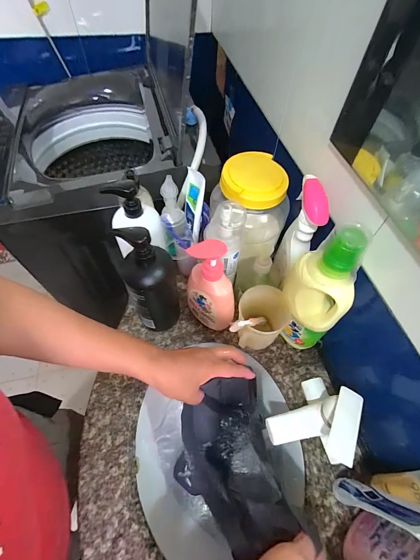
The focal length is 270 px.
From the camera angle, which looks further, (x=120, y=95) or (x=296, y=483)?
(x=120, y=95)

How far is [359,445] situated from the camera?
0.467 metres

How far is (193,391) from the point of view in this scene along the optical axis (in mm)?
376

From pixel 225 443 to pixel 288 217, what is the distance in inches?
18.29

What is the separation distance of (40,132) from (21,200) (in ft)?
1.436

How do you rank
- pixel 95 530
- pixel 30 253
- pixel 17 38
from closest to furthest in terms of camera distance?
pixel 95 530, pixel 30 253, pixel 17 38

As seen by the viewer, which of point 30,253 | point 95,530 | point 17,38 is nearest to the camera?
point 95,530

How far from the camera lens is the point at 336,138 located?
0.408 metres

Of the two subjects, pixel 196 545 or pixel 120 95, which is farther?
pixel 120 95

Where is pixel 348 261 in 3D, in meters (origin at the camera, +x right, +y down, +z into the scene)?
(0.175, -0.024, 0.344)

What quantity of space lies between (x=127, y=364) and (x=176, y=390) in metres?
0.074

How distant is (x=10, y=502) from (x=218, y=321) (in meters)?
0.348

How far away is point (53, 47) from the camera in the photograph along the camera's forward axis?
78.7cm

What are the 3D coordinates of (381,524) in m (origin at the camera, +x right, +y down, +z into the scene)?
(0.225, 0.322, 0.357)

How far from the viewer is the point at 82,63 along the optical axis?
855mm

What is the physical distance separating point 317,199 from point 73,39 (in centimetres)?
88.6

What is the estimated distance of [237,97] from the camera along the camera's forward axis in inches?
29.88

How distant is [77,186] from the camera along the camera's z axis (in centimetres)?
59.6

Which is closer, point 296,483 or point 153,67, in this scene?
point 296,483

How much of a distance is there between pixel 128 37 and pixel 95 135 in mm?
302

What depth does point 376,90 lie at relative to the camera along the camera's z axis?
1.102 feet

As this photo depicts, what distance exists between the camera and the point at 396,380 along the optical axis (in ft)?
1.369

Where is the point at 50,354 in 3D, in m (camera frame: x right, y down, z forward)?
(-0.197, 0.091, 0.335)
